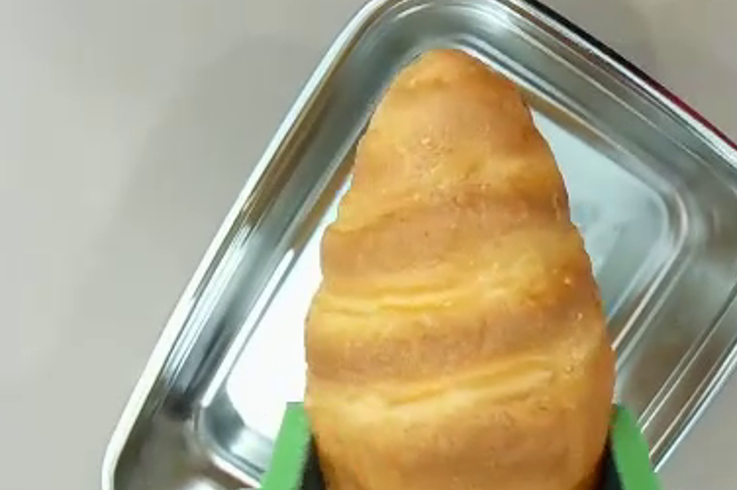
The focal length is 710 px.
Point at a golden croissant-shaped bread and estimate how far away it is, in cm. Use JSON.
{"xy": [457, 398], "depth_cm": 11.5}
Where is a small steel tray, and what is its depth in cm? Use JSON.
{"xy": [681, 220], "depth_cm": 21.5}
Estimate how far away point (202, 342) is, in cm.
19.9
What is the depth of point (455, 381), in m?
0.115
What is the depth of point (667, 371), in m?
0.194
